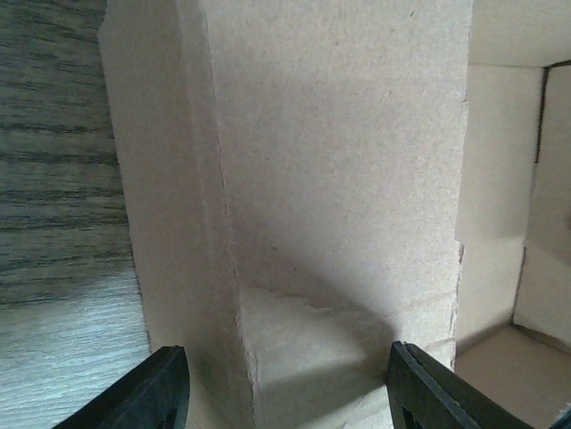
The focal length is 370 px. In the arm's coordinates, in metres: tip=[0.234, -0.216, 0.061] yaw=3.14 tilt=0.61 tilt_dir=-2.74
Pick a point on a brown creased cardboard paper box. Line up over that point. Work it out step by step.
Brown creased cardboard paper box: pixel (340, 195)
Going straight down, the gripper lands at: (288, 366)
Gap right in the picture ≈ 0.004 m
Gap up in the picture ≈ 0.045 m
Picture right, in the arm's axes = (cos(yaw), sin(yaw)) = (cos(3.14), sin(3.14)) = (-1.000, 0.002)
Picture up, in the arm's axes = (-sin(yaw), cos(yaw)) = (-0.002, -1.000)
Move = gap right × picture right + gap up × picture up = 0.004 × (-1.000, 0.002) + 0.045 × (-0.002, -1.000) = (-0.004, -0.045) m
Goal = tip + move = (0.234, -0.216) + (-0.004, -0.045) = (0.230, -0.261) m
Distance to move = √((-0.004)² + (-0.045)²) = 0.045 m
Already lined up (within 0.02 m)? 0.045 ≥ 0.02, so no
